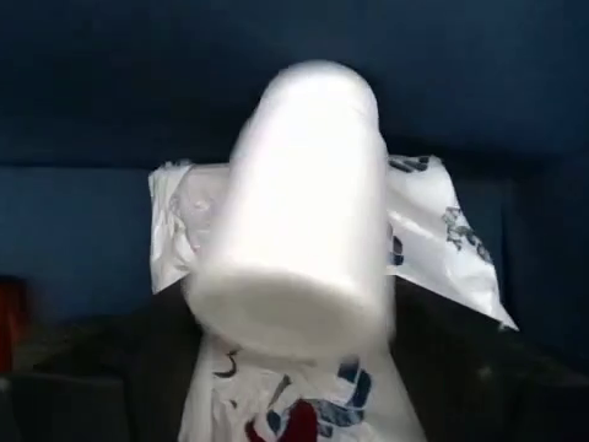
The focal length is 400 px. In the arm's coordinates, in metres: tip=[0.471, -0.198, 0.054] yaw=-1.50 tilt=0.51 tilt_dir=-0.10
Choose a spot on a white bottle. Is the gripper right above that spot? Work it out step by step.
White bottle: pixel (288, 289)
Where the gripper would land: (289, 290)
Error right in the picture ≈ -0.007 m
Error up in the picture ≈ 0.001 m
Picture right, in the arm's axes = (cos(yaw), sin(yaw)) = (cos(-1.50), sin(-1.50)) = (0.071, -0.997)
Picture up, in the arm's axes = (-sin(yaw), cos(yaw)) = (0.997, 0.071)
Move = error right × picture right + error up × picture up = -0.007 × (0.071, -0.997) + 0.001 × (0.997, 0.071) = (0.001, 0.007) m
Goal = tip + move = (0.471, -0.198) + (0.001, 0.007) = (0.472, -0.191) m
Length of the move = √(0.001² + 0.007²) = 0.007 m
Lined up (within 0.02 m)? 0.007 < 0.02, so yes
